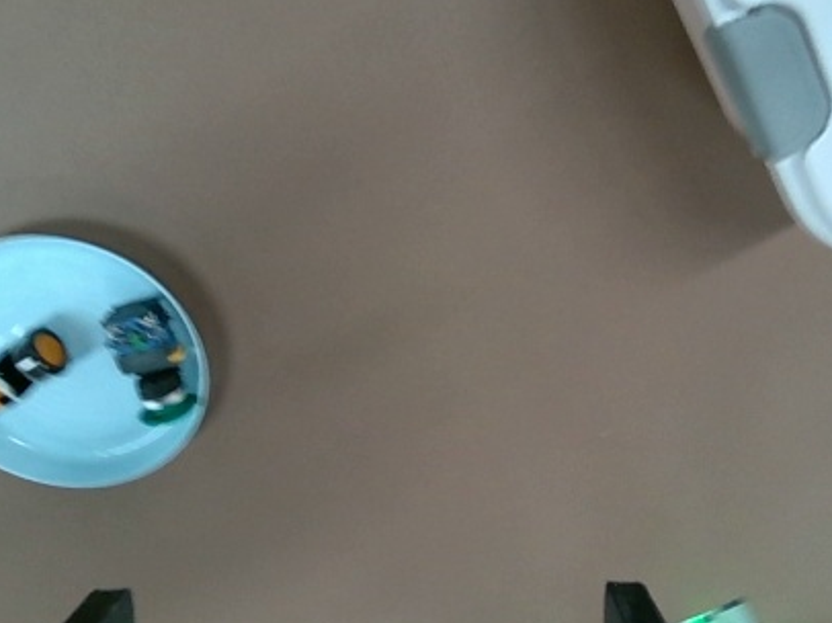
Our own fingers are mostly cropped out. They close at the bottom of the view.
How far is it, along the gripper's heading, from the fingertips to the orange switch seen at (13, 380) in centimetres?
33.1 cm.
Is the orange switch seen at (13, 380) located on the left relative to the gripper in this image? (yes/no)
Yes.
